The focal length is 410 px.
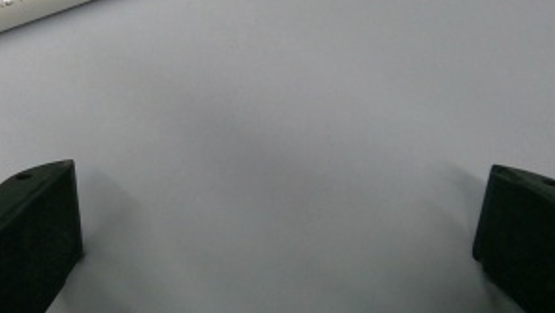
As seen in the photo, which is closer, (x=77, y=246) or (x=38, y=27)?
(x=77, y=246)

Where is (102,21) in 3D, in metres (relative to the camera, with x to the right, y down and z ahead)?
(-0.054, -0.042, 0.120)

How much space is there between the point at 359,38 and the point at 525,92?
49 mm

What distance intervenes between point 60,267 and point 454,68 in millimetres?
115

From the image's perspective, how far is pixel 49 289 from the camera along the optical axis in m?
0.068

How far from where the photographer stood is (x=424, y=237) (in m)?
0.102

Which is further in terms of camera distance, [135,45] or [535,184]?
[135,45]

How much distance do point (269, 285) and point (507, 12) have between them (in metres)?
0.114

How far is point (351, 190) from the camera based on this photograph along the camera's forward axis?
0.105 m

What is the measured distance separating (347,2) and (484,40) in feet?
0.140

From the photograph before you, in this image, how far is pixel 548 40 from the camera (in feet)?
0.431

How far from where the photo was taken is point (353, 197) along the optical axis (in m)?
0.104

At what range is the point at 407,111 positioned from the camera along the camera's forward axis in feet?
0.380

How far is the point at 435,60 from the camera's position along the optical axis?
0.124 metres

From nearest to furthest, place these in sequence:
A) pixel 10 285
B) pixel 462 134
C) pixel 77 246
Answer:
1. pixel 10 285
2. pixel 77 246
3. pixel 462 134

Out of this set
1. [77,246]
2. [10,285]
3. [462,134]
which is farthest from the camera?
[462,134]

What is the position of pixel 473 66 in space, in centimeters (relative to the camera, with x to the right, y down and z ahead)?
(5.7, -2.6, 12.4)

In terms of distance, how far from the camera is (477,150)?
0.113 meters

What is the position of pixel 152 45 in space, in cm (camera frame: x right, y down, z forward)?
(-3.7, -3.3, 11.7)

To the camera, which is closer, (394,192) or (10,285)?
(10,285)

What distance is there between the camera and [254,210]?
0.328ft

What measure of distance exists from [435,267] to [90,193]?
0.276ft

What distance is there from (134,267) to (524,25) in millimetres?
134
